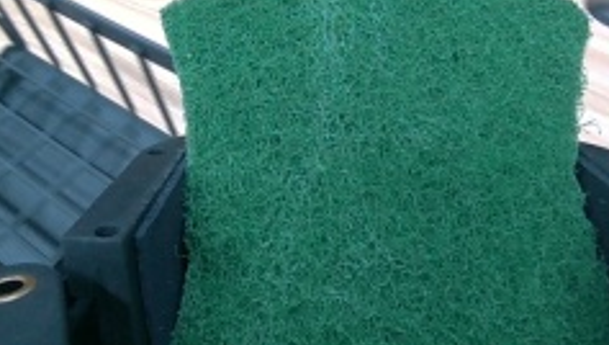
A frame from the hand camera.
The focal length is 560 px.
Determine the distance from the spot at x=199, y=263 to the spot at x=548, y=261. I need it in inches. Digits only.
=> 2.0
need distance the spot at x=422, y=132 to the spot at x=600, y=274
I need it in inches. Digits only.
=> 1.3
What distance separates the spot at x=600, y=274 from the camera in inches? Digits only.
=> 3.1
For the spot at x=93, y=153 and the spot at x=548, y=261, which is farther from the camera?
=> spot at x=93, y=153
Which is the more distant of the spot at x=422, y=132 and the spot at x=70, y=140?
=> spot at x=70, y=140
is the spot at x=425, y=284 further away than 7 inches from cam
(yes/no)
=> No
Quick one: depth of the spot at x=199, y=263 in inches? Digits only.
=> 3.3
